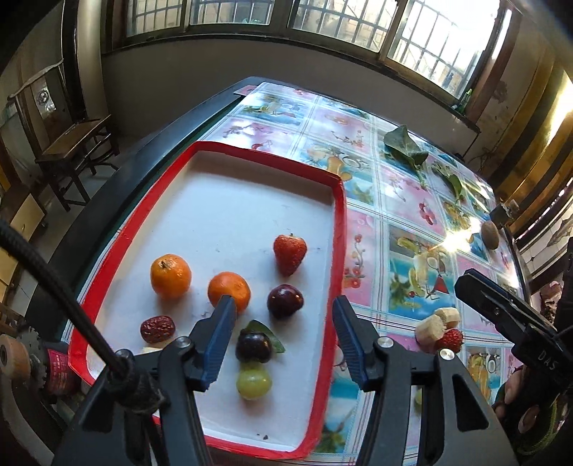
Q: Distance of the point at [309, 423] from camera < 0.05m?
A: Nope.
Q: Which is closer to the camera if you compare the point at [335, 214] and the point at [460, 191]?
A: The point at [335, 214].
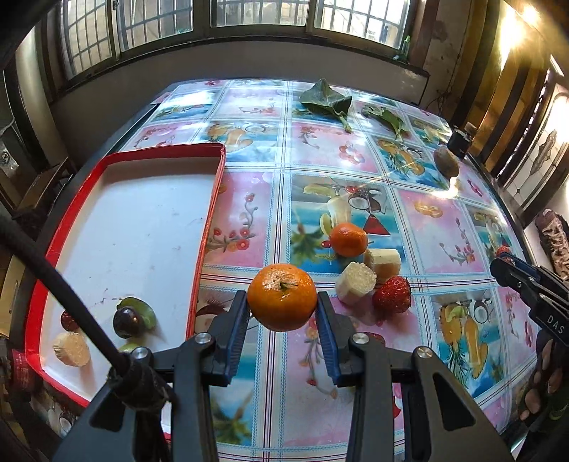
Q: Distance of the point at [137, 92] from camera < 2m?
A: Yep.
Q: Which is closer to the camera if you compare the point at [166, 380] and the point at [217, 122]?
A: The point at [166, 380].
